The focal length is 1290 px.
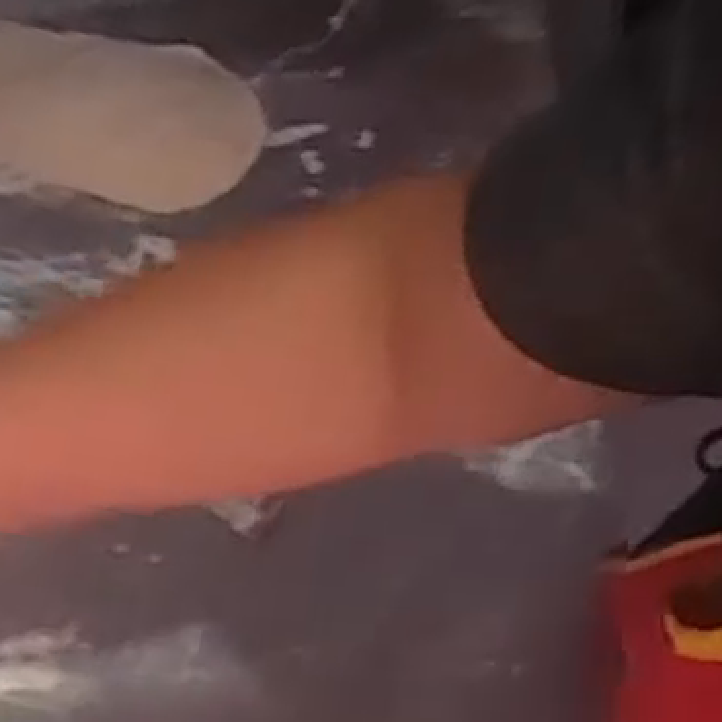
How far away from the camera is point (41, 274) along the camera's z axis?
2.371 feet

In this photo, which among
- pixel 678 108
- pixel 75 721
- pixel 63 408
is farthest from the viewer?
pixel 75 721

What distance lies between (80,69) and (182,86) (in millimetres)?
63

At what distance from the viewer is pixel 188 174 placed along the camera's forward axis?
756 millimetres

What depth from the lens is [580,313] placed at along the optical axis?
32.7cm

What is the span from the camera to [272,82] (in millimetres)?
787

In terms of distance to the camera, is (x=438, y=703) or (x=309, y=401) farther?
(x=438, y=703)

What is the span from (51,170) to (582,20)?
0.58 meters

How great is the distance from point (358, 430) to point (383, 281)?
0.05 metres

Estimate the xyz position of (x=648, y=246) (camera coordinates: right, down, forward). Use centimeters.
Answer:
(6.6, -2.6, 29.7)

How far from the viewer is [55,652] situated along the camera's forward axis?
0.62 m

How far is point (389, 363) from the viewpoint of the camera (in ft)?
1.32

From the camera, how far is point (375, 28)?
32.01 inches

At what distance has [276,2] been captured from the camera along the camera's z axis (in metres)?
0.84

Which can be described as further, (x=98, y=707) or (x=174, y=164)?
(x=174, y=164)

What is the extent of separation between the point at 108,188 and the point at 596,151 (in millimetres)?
476

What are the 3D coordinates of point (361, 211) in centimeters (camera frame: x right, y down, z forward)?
(0.0, -4.7, 40.2)

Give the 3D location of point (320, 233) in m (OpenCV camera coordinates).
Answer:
(-0.012, -0.040, 0.397)

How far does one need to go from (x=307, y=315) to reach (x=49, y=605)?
11.94 inches

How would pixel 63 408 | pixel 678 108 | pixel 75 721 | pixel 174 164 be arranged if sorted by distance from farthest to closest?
pixel 174 164 > pixel 75 721 > pixel 63 408 > pixel 678 108

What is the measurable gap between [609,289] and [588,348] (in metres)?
0.03

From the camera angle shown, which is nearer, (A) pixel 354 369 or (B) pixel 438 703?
(A) pixel 354 369

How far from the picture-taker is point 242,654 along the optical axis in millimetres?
630
